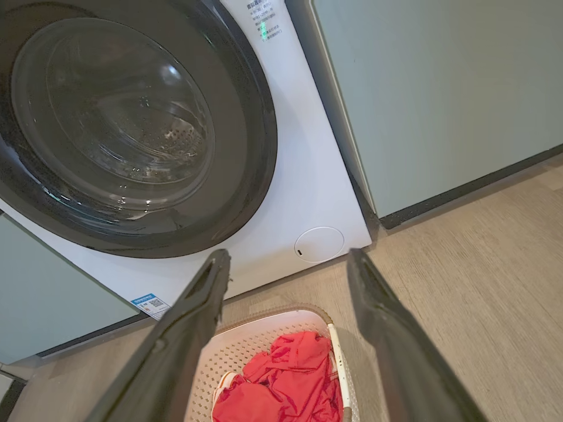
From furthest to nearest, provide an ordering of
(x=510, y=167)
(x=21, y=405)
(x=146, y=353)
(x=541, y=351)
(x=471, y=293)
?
(x=21, y=405), (x=510, y=167), (x=471, y=293), (x=541, y=351), (x=146, y=353)

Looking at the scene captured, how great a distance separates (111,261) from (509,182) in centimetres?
91.4

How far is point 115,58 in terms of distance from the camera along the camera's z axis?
392 mm

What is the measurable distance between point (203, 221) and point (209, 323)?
467 mm

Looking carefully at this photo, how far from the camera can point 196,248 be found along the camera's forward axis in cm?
56.8

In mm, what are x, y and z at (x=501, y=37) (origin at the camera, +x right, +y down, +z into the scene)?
(349, -275, 437)

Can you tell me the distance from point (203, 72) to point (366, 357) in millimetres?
539

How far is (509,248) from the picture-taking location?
545mm

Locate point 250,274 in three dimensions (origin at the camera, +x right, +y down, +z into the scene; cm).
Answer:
(-7.4, 14.8, 68.1)

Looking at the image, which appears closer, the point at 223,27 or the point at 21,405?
the point at 223,27

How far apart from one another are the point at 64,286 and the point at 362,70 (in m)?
0.78

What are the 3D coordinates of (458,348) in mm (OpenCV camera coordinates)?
(293, 228, 468)

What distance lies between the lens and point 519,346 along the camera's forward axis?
0.43 metres

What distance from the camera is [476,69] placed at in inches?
18.17

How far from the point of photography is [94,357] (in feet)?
2.79

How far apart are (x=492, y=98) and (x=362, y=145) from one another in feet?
0.79

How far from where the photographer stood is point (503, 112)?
51.2cm

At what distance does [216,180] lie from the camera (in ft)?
1.63

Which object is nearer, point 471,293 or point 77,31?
point 77,31

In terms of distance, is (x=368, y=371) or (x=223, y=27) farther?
(x=368, y=371)

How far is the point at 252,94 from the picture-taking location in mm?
398

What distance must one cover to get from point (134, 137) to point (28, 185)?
19.6 centimetres

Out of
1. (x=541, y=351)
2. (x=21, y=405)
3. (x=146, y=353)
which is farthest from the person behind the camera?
(x=21, y=405)
